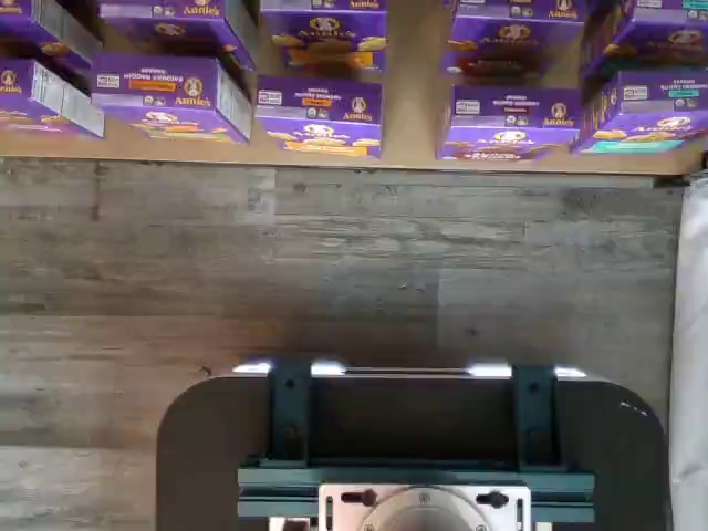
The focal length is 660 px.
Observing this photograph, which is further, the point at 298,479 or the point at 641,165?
the point at 641,165

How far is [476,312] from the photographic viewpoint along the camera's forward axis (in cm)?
99.9

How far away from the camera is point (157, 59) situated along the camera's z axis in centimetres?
73.1

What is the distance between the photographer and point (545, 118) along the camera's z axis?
72.0 centimetres

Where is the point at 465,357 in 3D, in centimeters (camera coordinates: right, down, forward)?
(15.3, 12.1, 100.0)

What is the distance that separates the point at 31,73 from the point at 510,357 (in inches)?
28.60

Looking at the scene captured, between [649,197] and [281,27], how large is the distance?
585 millimetres

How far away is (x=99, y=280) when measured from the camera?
101.9 cm

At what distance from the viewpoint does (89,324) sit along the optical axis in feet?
3.346

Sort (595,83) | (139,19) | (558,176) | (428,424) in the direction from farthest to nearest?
(558,176)
(595,83)
(139,19)
(428,424)

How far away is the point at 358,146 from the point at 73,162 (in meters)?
0.465

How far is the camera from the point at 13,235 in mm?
1022

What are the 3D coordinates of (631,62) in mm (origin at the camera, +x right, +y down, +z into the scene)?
(334, -268, 839)

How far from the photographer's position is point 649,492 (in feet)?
2.176

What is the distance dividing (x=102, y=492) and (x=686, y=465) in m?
0.864

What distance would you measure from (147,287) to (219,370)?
0.547 feet

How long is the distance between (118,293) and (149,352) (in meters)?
0.101

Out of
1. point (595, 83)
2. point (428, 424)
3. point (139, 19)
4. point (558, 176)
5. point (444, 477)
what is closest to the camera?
point (444, 477)

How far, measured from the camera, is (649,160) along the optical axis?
92.5 cm

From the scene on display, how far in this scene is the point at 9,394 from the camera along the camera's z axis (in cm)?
102.6

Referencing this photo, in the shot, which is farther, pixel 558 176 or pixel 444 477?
pixel 558 176

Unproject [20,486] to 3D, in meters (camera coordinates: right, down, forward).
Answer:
(-0.524, 0.319, 1.025)

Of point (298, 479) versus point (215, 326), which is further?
point (215, 326)
